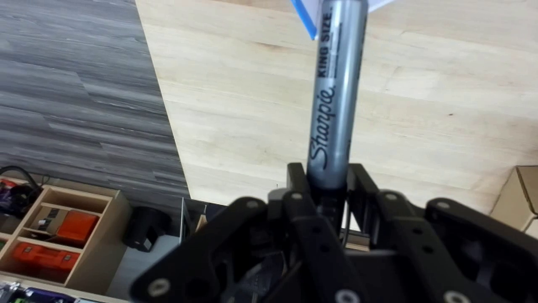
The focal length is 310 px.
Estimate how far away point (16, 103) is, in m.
2.15
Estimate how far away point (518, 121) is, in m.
0.39
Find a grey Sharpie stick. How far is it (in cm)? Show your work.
Pixel: (336, 92)
Opposite edges: (314, 93), (356, 97)
Apparent size = sqrt((356 - 314)**2 + (97 - 93)**2) = 42 px
Physical size ~ 1.9 cm
Depth = focal length * physical size / apparent size = 310 * 1.9 / 42 = 14.0 cm
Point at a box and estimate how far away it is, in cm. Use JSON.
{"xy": [305, 18], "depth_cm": 19.9}
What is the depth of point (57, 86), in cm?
192.0
